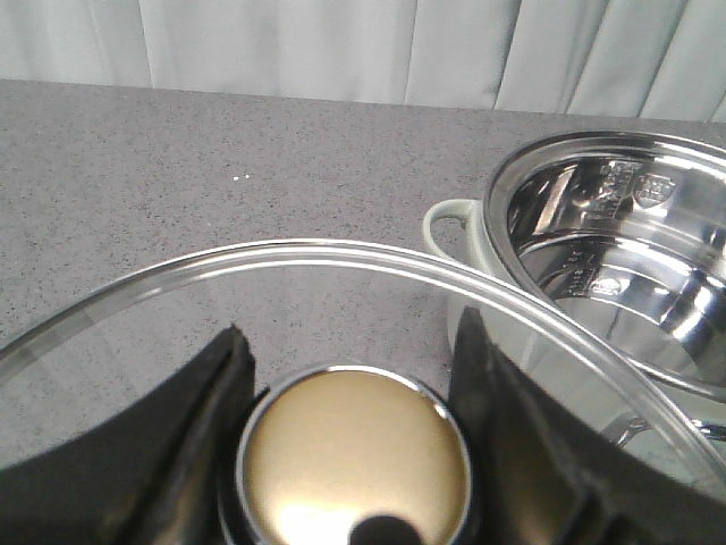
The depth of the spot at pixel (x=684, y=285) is 42.5 centimeters.
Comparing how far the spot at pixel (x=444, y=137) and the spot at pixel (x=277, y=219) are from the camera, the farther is the spot at pixel (x=444, y=137).
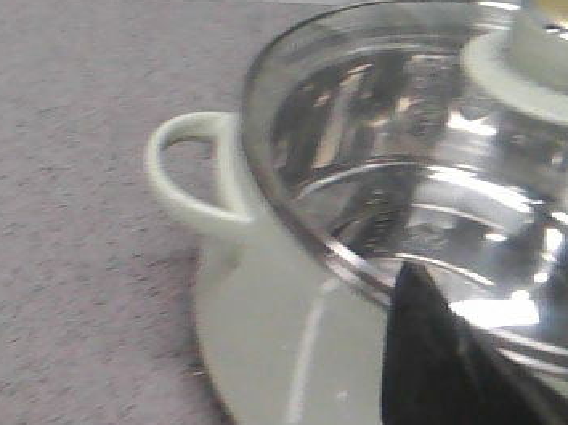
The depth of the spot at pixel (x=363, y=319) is 26.5 centimeters.
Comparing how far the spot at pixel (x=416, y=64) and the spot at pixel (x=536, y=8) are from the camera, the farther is the spot at pixel (x=416, y=64).
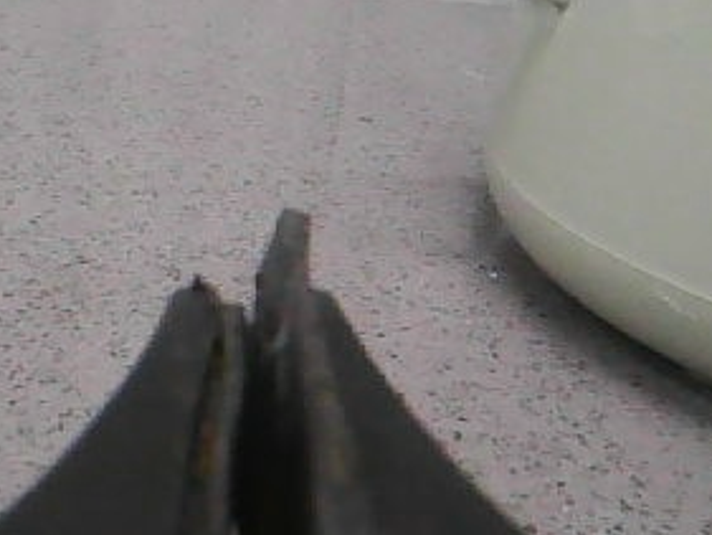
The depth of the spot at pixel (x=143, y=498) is 8.1 centimeters.
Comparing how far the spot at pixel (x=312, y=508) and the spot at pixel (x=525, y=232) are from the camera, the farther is the spot at pixel (x=525, y=232).
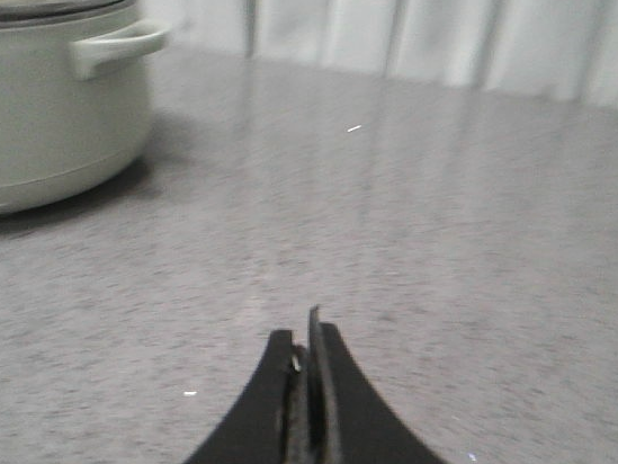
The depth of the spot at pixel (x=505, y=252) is 39.8 centimeters.
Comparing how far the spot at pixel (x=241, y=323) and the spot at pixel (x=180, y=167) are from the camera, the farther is the spot at pixel (x=180, y=167).
